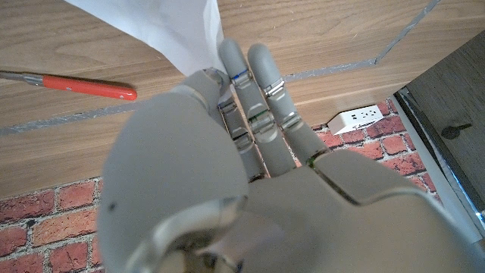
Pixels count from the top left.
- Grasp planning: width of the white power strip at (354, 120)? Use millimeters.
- 59 mm.
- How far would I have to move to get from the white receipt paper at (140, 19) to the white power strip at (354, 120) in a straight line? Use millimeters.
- 592 mm.
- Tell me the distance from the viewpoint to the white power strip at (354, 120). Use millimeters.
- 532 mm.
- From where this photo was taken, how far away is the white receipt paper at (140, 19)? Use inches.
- 6.1 in.
